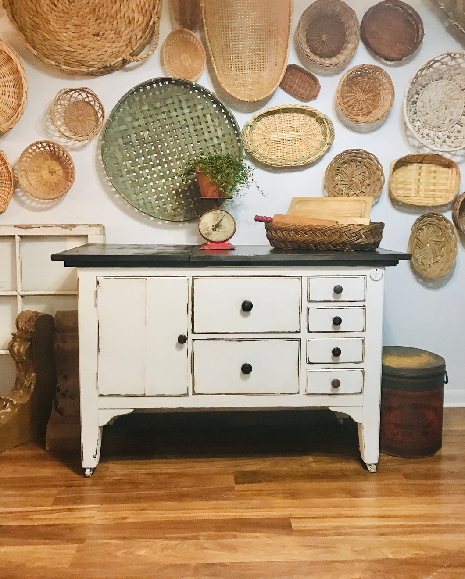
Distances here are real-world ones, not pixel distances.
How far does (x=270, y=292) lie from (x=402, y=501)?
925 millimetres

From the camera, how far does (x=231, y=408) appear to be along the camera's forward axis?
2.05 metres

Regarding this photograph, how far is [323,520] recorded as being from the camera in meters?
1.71

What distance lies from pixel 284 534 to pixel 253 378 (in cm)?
59

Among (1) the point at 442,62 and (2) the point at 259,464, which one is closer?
(2) the point at 259,464

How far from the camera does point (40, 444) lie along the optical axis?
2311 millimetres

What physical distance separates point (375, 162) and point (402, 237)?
426 millimetres

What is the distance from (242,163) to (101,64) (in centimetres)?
84

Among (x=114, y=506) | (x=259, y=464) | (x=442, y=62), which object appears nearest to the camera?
(x=114, y=506)

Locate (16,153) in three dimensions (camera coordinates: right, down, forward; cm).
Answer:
(-108, -68, 248)

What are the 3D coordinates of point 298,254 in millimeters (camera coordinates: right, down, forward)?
(266, -142, 1992)

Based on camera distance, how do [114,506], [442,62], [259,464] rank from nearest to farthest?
[114,506]
[259,464]
[442,62]

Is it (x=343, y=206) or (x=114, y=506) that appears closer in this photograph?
(x=114, y=506)

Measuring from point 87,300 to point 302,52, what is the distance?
1.62 m

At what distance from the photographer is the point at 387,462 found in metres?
2.14

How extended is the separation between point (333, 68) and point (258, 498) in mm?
2052

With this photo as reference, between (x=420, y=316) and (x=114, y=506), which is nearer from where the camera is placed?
(x=114, y=506)

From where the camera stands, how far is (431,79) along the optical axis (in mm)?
2518

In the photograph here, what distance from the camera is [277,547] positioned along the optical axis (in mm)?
1568

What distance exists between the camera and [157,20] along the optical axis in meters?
2.38

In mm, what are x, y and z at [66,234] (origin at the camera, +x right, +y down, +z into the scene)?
(-834, -277, 2480)

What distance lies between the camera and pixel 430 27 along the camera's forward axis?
2504 millimetres

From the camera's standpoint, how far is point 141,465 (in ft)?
6.95
